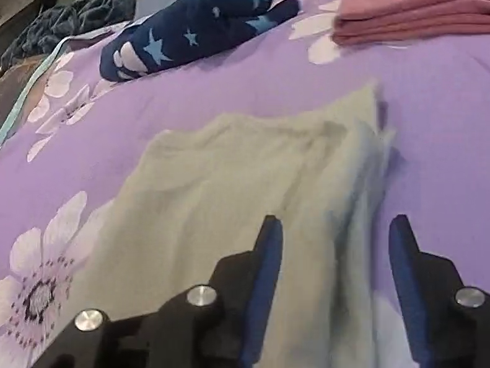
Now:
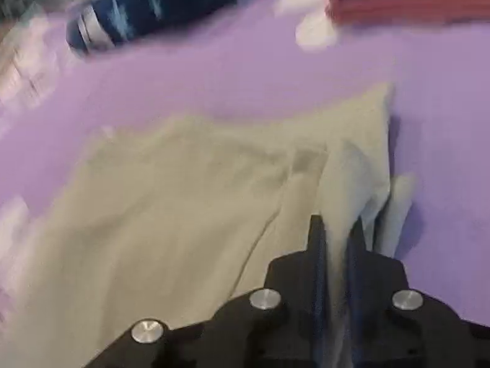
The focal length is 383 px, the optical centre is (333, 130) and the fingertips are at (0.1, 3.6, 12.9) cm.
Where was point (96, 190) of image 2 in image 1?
[160, 171]
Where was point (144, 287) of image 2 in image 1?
[208, 238]
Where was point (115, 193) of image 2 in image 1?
[179, 170]
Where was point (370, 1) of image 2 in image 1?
[363, 27]
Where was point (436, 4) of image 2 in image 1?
[413, 26]
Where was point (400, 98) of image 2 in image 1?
[385, 90]
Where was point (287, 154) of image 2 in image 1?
[309, 128]
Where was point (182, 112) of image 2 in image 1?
[227, 112]
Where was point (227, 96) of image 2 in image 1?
[261, 100]
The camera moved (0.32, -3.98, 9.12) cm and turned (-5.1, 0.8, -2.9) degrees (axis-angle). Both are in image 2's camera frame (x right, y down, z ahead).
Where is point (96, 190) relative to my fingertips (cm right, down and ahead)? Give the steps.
Same point in image 1: (160, 171)
Lens distortion: too large to triangulate
Depth by eye ≈ 21.2 cm
Right of the camera ≈ -15.5 cm
Down from the camera ≈ 3.9 cm
From the fingertips = (right, down, depth) - fingertips = (-15.5, 3.9, 21.2) - (0.1, 3.6, 12.9) = (-15.6, 0.3, 8.3) cm
Between the fingers? no
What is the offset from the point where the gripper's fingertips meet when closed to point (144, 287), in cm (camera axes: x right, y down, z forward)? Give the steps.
Same point in image 1: (208, 238)
Lens distortion: too large to triangulate
Depth by eye ≈ 15.9 cm
Right of the camera ≈ -9.2 cm
Down from the camera ≈ 7.6 cm
From the fingertips = (right, down, depth) - fingertips = (-9.2, 7.6, 15.9) - (0.1, 3.6, 12.9) = (-9.3, 4.0, 3.0) cm
Between the fingers? no
